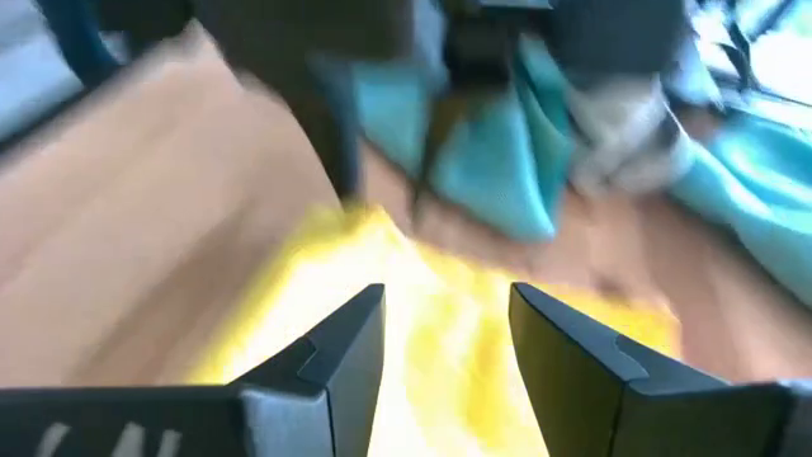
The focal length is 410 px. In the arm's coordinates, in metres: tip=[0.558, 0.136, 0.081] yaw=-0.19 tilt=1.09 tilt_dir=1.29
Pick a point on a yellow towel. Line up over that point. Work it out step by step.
Yellow towel: pixel (454, 411)
Where the gripper would land: (402, 403)
Offset right in the image ≈ 0.022 m
Offset up in the image ≈ -0.003 m
Image right, in the arm's axes = (cos(yaw), sin(yaw)) = (cos(-0.19), sin(-0.19)) = (0.982, -0.189)
Image up, in the arm's axes = (-sin(yaw), cos(yaw)) = (0.189, 0.982)
Move = offset right * image right + offset up * image up = 0.022 * (0.982, -0.189) + (-0.003) * (0.189, 0.982) = (0.021, -0.007) m
Goal = tip + move = (0.558, 0.136) + (0.021, -0.007) = (0.579, 0.129) m
Length of the move = sqrt(0.021^2 + (-0.007)^2) = 0.022 m
Lined up before moving (within 0.02 m)? 0.022 >= 0.02, so no
